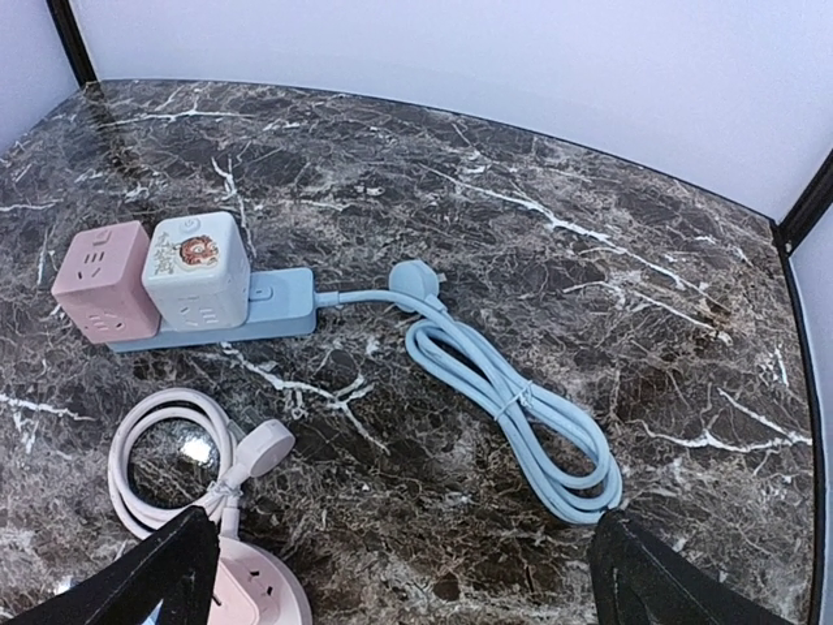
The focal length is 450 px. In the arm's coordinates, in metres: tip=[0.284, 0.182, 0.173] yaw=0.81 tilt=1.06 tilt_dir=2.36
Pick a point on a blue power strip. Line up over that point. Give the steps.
Blue power strip: at (280, 304)
Where the gripper would land: (398, 568)
Error right in the image ≈ -0.082 m
Error up in the image ≈ 0.166 m
Image right, in the arm's axes = (cos(yaw), sin(yaw)) = (cos(0.81), sin(0.81)) = (0.689, 0.724)
Image up, in the arm's axes = (-sin(yaw), cos(yaw)) = (-0.724, 0.689)
Move = error right × image right + error up × image up = -0.082 × (0.689, 0.724) + 0.166 × (-0.724, 0.689) = (-0.177, 0.055) m
New position = tip + move = (0.284, 0.182) + (-0.177, 0.055) = (0.107, 0.237) m
Length of the move = √((-0.177)² + 0.055²) = 0.185 m
Lined up before the move (within 0.02 m)? 0.185 ≥ 0.02, so no
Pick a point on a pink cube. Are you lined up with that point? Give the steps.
Pink cube: at (103, 276)
Where the gripper would land: (398, 568)
Error right in the image ≈ -0.187 m
Error up in the image ≈ 0.143 m
Image right, in the arm's axes = (cos(yaw), sin(yaw)) = (cos(0.81), sin(0.81)) = (0.689, 0.724)
Image up, in the arm's axes = (-sin(yaw), cos(yaw)) = (-0.724, 0.689)
Move = error right × image right + error up × image up = -0.187 × (0.689, 0.724) + 0.143 × (-0.724, 0.689) = (-0.232, -0.037) m
New position = tip + move = (0.284, 0.182) + (-0.232, -0.037) = (0.052, 0.145) m
Length of the move = √((-0.232)² + (-0.037)²) = 0.235 m
Lined up (within 0.02 m)? 0.235 ≥ 0.02, so no
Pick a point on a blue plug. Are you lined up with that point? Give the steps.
Blue plug: at (417, 276)
Where the gripper would land: (398, 568)
Error right in the image ≈ 0.012 m
Error up in the image ≈ 0.185 m
Image right, in the arm's axes = (cos(yaw), sin(yaw)) = (cos(0.81), sin(0.81)) = (0.689, 0.724)
Image up, in the arm's axes = (-sin(yaw), cos(yaw)) = (-0.724, 0.689)
Move = error right × image right + error up × image up = 0.012 × (0.689, 0.724) + 0.185 × (-0.724, 0.689) = (-0.126, 0.136) m
New position = tip + move = (0.284, 0.182) + (-0.126, 0.136) = (0.158, 0.318) m
Length of the move = √((-0.126)² + 0.136²) = 0.185 m
Lined up (within 0.02 m)? 0.185 ≥ 0.02, so no
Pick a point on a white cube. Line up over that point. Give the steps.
White cube: at (197, 267)
Where the gripper would land: (398, 568)
Error right in the image ≈ -0.119 m
Error up in the image ≈ 0.149 m
Image right, in the arm's axes = (cos(yaw), sin(yaw)) = (cos(0.81), sin(0.81)) = (0.689, 0.724)
Image up, in the arm's axes = (-sin(yaw), cos(yaw)) = (-0.724, 0.689)
Move = error right × image right + error up × image up = -0.119 × (0.689, 0.724) + 0.149 × (-0.724, 0.689) = (-0.190, 0.017) m
New position = tip + move = (0.284, 0.182) + (-0.190, 0.017) = (0.094, 0.199) m
Length of the move = √((-0.190)² + 0.017²) = 0.191 m
Lined up before the move (within 0.02 m)? 0.191 ≥ 0.02, so no
